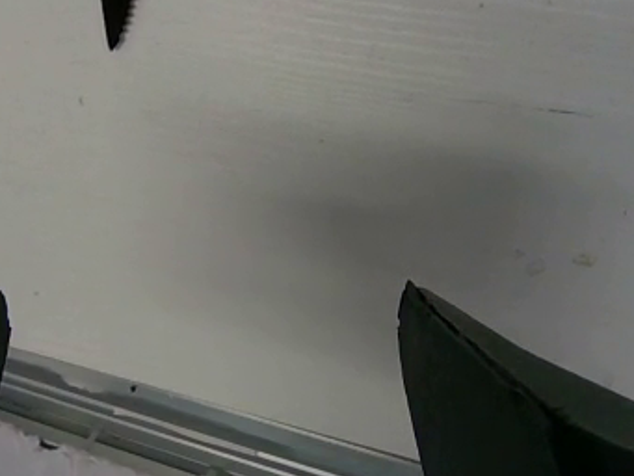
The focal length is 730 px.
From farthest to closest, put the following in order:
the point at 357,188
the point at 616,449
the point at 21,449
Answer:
the point at 21,449, the point at 357,188, the point at 616,449

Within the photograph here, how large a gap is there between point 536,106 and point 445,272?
0.220 ft

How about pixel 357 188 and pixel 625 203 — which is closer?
pixel 625 203

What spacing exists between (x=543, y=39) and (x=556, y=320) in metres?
0.099

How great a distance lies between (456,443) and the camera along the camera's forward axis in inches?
4.57

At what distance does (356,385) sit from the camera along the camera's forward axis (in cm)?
30.2

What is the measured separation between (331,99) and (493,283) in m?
0.086

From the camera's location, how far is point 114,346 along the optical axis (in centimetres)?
32.8

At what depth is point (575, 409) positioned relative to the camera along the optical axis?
0.292 feet

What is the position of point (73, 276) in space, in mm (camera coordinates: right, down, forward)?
(-108, 17, 315)

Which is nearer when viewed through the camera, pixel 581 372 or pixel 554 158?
pixel 554 158

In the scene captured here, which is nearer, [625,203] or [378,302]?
[625,203]

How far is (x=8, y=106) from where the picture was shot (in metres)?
0.282

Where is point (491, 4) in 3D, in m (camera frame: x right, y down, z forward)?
(0.052, -0.070, 0.223)

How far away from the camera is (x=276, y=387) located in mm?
314

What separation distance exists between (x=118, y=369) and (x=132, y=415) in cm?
3.3

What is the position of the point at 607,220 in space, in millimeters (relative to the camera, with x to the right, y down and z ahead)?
(93, -6, 245)

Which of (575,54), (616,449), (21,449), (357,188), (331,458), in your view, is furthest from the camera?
(21,449)

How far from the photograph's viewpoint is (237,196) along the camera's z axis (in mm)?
275

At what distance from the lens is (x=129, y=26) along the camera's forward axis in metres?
0.254

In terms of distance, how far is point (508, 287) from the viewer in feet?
0.869

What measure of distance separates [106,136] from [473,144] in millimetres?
137

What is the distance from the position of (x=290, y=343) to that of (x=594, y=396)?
21.2cm
